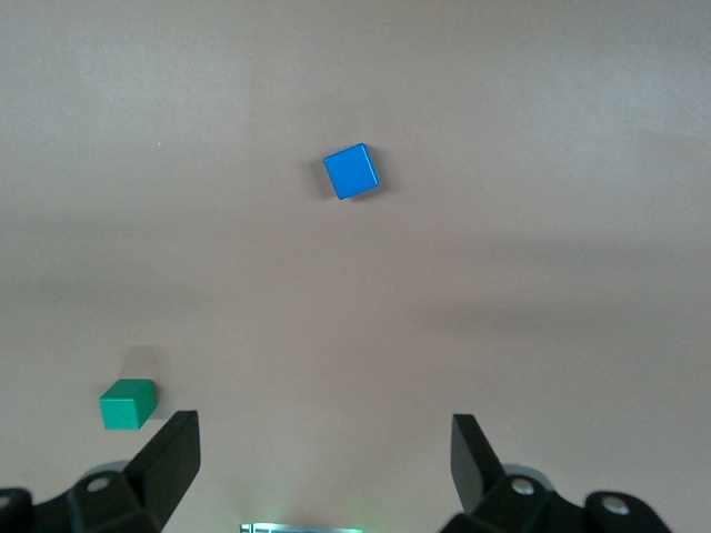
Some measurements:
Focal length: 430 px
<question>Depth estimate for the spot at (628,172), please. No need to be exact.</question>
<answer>I'd estimate 0.52 m.</answer>
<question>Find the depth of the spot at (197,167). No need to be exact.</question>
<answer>About 0.53 m.</answer>
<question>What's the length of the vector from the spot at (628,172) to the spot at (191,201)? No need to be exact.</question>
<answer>Around 0.54 m, point to point.</answer>
